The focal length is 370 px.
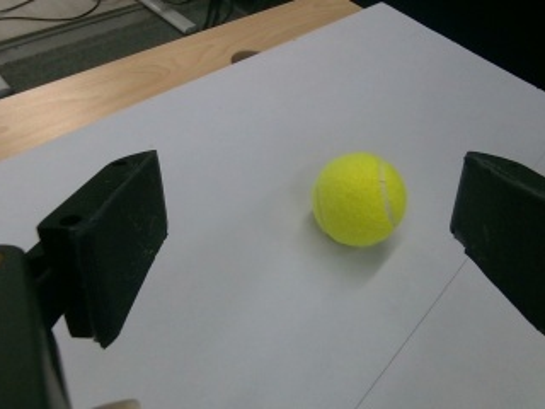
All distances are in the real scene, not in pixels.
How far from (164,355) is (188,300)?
1.39 inches

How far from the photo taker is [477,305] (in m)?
0.26

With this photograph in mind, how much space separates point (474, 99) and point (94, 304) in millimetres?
467

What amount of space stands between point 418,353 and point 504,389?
0.189 feet

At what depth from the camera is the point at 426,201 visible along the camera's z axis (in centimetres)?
31.5

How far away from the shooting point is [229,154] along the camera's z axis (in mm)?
323

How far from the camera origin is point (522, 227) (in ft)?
0.26

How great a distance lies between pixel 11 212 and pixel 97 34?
1.66 m

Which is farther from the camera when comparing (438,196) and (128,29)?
(128,29)

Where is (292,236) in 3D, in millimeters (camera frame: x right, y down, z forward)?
(15, 24, 278)

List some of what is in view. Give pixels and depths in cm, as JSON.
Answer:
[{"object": "ball", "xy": [360, 200], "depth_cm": 23.5}]

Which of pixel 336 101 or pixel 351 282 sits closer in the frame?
pixel 351 282

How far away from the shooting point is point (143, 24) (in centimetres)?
172.0

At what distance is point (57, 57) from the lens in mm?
1494

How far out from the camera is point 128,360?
0.21 meters

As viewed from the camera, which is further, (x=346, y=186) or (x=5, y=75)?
(x=5, y=75)

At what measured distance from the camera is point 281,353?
225 millimetres

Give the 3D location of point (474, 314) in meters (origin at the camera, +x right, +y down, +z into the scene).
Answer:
(0.143, 0.078, 0.255)
